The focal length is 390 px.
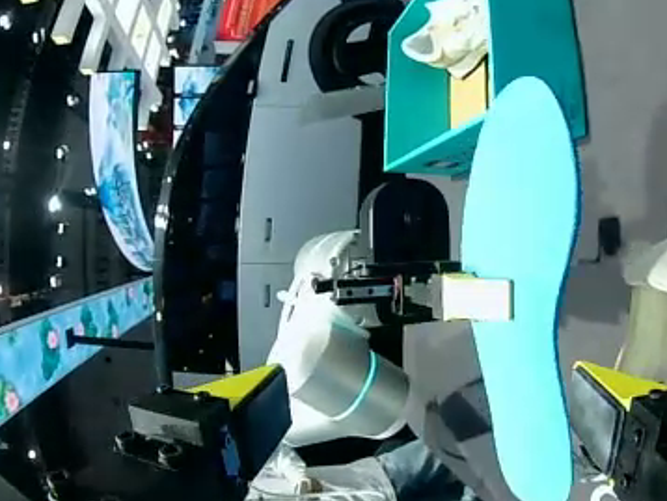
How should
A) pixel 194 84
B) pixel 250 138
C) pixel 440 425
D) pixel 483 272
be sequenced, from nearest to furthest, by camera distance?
pixel 483 272, pixel 440 425, pixel 250 138, pixel 194 84

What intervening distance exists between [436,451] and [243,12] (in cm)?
653.1

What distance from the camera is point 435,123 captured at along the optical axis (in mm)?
728

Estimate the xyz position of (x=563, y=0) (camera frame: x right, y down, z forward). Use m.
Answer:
(0.280, -0.329, 0.372)

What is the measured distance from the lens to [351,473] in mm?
1224

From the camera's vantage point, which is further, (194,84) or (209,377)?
(194,84)

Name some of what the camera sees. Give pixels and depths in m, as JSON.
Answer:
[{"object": "insole", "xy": [518, 285], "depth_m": 0.185}]

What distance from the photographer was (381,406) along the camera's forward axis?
42.0 centimetres

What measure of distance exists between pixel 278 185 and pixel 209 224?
540mm

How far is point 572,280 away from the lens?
0.415 meters

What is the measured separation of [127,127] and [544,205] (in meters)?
6.711

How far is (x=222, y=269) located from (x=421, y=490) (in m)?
1.896

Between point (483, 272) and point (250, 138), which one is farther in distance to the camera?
point (250, 138)

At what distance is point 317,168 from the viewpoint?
8.736ft

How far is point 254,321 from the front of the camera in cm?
261.8

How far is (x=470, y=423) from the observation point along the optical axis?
0.656 metres

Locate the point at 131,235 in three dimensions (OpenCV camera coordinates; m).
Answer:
(-3.294, -0.190, 5.776)

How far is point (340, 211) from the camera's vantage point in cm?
271.7
